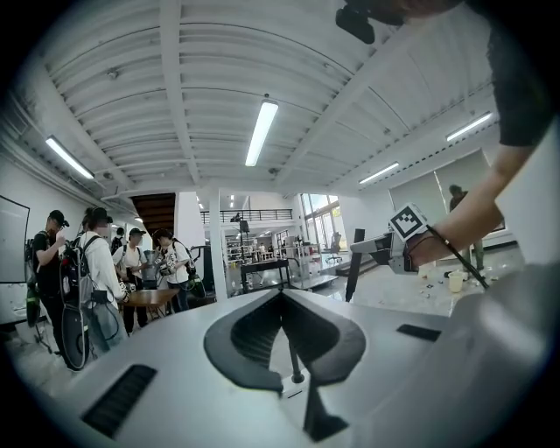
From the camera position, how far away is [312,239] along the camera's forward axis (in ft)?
17.222

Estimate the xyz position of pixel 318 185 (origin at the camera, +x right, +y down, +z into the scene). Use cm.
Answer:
(130.0, -124.5, 409.6)

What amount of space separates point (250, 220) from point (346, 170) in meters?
3.595

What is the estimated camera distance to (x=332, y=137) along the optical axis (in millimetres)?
2045

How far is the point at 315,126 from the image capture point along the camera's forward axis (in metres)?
1.712

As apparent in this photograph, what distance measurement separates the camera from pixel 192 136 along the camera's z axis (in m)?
1.612

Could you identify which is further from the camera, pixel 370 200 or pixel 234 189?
pixel 370 200

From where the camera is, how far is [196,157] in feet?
6.791

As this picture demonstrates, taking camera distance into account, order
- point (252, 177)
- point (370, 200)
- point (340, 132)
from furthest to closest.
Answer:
point (370, 200), point (252, 177), point (340, 132)

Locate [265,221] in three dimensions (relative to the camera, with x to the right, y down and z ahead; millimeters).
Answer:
(-503, -57, 4948)

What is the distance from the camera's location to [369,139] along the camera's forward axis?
2.030 meters

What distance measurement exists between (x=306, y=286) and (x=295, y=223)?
2959 mm

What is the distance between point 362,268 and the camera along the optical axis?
3.481 meters

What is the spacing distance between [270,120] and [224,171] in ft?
5.991

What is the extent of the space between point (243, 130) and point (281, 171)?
4.587 ft

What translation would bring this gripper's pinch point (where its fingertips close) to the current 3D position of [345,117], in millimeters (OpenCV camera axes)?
(1013, -1685, 1475)

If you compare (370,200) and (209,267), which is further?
(370,200)

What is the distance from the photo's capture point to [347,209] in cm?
536.1

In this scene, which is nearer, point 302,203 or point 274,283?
point 274,283

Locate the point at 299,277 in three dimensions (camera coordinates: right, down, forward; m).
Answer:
(0.493, 1.296, 2.977)

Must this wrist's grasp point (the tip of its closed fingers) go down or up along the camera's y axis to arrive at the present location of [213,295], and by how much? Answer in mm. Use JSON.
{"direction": "down", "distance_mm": 1466}

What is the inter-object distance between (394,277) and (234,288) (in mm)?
3712

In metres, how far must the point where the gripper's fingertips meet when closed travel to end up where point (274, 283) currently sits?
2.921

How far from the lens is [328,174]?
3.306 metres

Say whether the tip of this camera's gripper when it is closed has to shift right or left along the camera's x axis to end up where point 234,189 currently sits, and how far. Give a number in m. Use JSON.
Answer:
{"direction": "left", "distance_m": 1.067}

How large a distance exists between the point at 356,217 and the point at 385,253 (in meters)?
5.660

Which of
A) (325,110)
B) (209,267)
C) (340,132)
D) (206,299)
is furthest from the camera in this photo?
(209,267)
